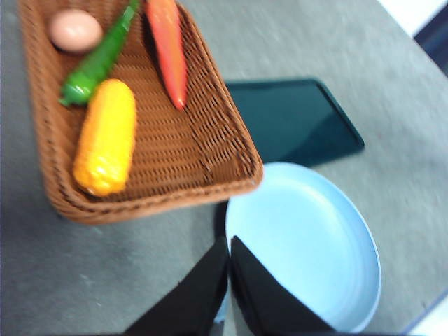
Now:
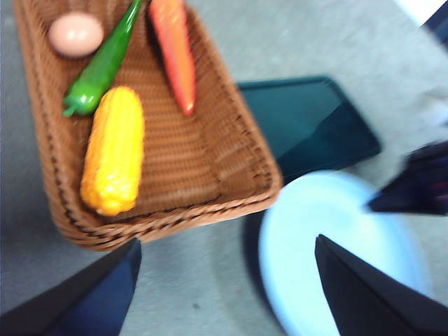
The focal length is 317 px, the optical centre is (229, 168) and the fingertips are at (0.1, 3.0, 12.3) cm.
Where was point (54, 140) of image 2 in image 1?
[51, 124]
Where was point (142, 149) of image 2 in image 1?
[133, 137]
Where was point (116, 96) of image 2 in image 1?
[110, 87]
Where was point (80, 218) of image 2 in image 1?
[72, 194]
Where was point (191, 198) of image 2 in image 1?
[179, 183]
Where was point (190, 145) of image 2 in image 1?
[181, 137]
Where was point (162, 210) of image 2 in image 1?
[151, 193]
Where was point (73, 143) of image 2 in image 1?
[68, 130]
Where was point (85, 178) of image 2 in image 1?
[78, 159]
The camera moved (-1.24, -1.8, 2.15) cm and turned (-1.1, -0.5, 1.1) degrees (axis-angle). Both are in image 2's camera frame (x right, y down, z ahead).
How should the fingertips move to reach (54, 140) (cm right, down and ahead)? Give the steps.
Same point in image 1: (51, 124)
Lens distortion: small
With the camera's turn undone = (51, 124) rotated by (1.1, 0.5, -1.1) degrees = (53, 121)
Parallax in y = 121 - 140 = -19 px
Pixels from centre = 121 - 168 = -47 px
Depth = (focal length · move down - pixels from centre · move ahead) / parallax = (317 · (-1.8) - (-47) · 2.15) / (-19) = (-570.6 - (-101.05)) / (-19) = -469.55 / (-19) = 24.7 cm
Right of the camera = (x - centre x) · depth / focal length = (54 - 229) · 24.7 / 317 = -13.6 cm
Down from the camera = (y - centre y) · depth / focal length = (140 - 168) · 24.7 / 317 = -2.2 cm
From the fingertips = (right, down, depth) - fingertips = (-13.6, -2.2, 24.7) - (0.1, 3.0, 12.3) = (-13.7, -5.2, 12.4) cm
If I closed now, would that point be between the fingertips? no
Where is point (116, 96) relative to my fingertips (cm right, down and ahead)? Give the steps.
Same point in image 1: (110, 87)
Lens distortion: small
With the camera's turn undone = (110, 87) rotated by (1.1, 0.5, -1.1) degrees = (111, 83)
Parallax in y = 83 - 96 = -13 px
Pixels from centre = 83 - 168 = -85 px
Depth = (focal length · move down - pixels from centre · move ahead) / parallax = (317 · (-1.8) - (-85) · 2.15) / (-13) = (-570.6 - (-182.75)) / (-13) = -387.85 / (-13) = 29.8 cm
Right of the camera = (x - centre x) · depth / focal length = (116 - 229) · 29.8 / 317 = -10.6 cm
Down from the camera = (y - centre y) · depth / focal length = (96 - 168) · 29.8 / 317 = -6.8 cm
From the fingertips = (right, down, depth) - fingertips = (-10.6, -6.8, 29.8) - (0.1, 3.0, 12.3) = (-10.7, -9.8, 17.5) cm
If I closed now, would that point be between the fingertips? no
